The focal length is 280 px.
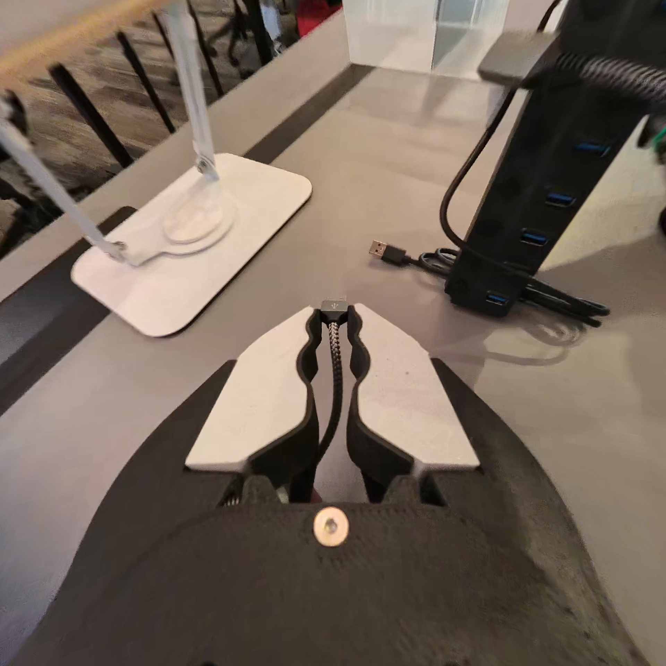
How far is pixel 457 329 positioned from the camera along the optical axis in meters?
0.209

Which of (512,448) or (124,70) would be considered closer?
(512,448)

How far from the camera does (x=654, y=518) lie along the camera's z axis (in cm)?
14.6

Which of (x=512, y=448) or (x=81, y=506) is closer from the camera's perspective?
(x=512, y=448)

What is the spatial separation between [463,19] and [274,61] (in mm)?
305

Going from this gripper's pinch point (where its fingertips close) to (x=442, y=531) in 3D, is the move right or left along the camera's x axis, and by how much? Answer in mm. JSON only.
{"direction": "right", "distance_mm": 18}

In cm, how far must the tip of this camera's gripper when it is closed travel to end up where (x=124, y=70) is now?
391.2

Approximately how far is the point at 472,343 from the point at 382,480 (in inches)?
6.32

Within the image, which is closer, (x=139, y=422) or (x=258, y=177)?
(x=139, y=422)

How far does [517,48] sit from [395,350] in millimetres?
134

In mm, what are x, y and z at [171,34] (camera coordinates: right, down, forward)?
(-121, -225, 210)

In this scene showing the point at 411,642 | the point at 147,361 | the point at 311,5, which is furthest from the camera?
the point at 311,5

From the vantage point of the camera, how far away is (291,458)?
2.73 inches

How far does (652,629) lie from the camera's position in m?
0.128

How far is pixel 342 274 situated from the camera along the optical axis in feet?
0.805

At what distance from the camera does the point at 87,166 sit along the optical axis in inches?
72.25

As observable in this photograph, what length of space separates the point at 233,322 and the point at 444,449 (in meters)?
0.205

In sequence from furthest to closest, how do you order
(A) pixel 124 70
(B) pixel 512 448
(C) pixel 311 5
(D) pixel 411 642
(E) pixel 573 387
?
(A) pixel 124 70
(C) pixel 311 5
(E) pixel 573 387
(B) pixel 512 448
(D) pixel 411 642

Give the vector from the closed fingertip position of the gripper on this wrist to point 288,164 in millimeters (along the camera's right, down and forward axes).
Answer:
(-54, -189, 189)

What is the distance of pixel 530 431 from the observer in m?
0.172

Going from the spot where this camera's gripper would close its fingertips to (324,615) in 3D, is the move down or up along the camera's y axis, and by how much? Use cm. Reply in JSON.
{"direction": "down", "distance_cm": 5.1}

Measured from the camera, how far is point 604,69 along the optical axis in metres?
0.091

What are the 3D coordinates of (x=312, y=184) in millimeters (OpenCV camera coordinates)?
(-23, -165, 309)

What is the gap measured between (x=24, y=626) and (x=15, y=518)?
61 mm

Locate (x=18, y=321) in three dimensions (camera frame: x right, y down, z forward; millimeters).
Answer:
(-297, -11, 264)

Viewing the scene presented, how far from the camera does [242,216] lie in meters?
0.291

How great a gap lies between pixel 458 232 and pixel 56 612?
293mm
